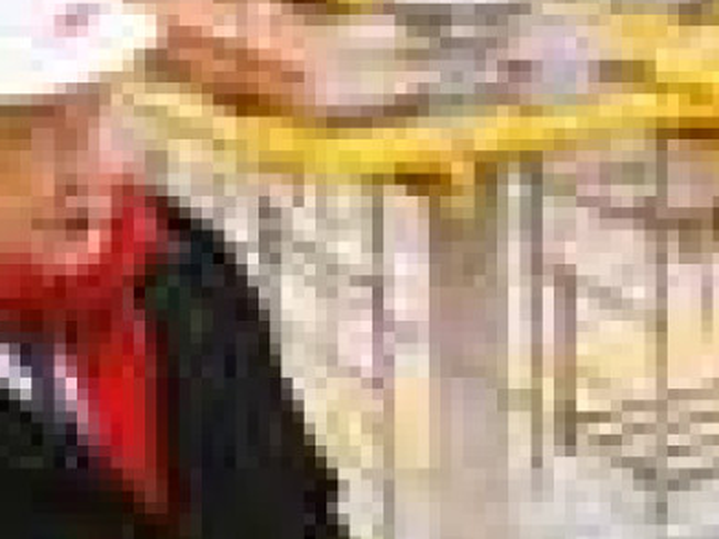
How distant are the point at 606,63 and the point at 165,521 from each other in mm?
4282

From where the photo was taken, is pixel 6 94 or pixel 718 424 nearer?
pixel 6 94

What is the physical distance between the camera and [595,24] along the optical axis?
7.06m

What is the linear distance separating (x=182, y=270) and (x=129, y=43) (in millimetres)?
229

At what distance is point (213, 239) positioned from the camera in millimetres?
2706

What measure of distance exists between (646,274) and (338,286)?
1.08 metres

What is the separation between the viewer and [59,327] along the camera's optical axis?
8.30 feet

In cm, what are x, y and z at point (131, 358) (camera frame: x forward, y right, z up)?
(257, -19, -8)

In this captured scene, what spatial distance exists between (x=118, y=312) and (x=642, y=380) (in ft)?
19.9

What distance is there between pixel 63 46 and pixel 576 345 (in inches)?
249

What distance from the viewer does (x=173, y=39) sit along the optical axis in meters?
6.89

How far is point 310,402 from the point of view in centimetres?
809

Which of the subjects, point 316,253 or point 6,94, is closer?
point 6,94

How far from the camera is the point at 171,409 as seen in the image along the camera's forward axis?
8.47 ft

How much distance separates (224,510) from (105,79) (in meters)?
0.39

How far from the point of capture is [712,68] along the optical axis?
6.57 metres

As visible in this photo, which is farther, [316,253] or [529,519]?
[316,253]

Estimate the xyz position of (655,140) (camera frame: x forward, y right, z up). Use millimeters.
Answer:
(7819, 764, 334)

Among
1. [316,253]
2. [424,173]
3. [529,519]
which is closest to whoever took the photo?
[424,173]

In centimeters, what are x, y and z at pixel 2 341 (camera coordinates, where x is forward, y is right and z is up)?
(251, -30, -6)

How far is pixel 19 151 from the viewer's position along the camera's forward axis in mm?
2487

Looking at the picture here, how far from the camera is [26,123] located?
247 centimetres

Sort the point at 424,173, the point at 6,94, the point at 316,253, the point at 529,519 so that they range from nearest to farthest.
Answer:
1. the point at 6,94
2. the point at 424,173
3. the point at 529,519
4. the point at 316,253
